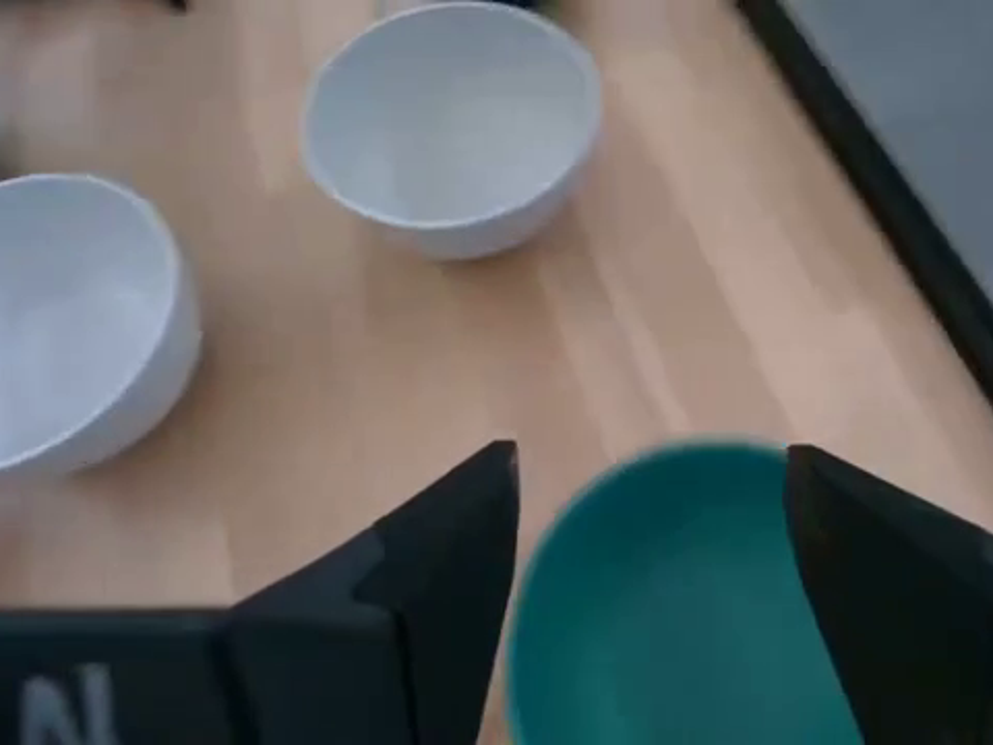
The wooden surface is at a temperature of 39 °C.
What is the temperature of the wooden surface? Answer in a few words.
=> 39 °C
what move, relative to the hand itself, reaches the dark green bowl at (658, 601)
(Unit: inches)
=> right by 0.9, down by 5.4, forward by 5.3
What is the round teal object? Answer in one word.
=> Bowl
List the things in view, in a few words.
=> Two white bowls, a teal bowl, black gripper fingers, wooden surface
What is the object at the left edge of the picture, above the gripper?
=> It is a white bowl.
